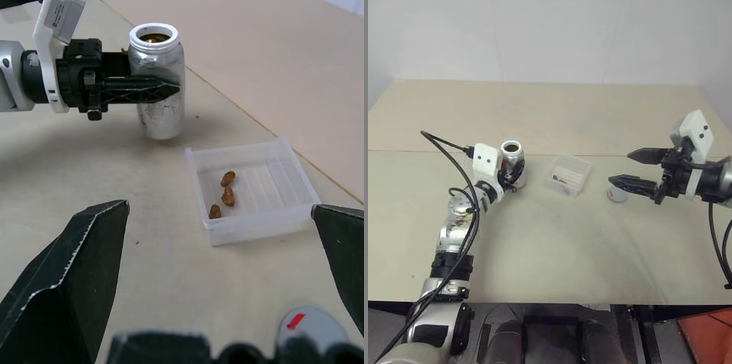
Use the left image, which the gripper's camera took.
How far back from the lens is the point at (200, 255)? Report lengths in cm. From the lens, the point at (200, 255) is about 25.0 centimetres away.
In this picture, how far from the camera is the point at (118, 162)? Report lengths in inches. In camera coordinates, the point at (118, 162) has a depth of 12.5 inches.
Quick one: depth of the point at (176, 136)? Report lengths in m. The camera sees the point at (176, 136) at a depth of 0.346 metres.
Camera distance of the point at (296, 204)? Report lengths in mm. Relative to the camera, the point at (296, 204) sits at a depth of 276 millimetres.
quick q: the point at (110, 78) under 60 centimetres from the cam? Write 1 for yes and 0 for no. 1
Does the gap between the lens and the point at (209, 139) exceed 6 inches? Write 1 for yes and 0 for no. 1
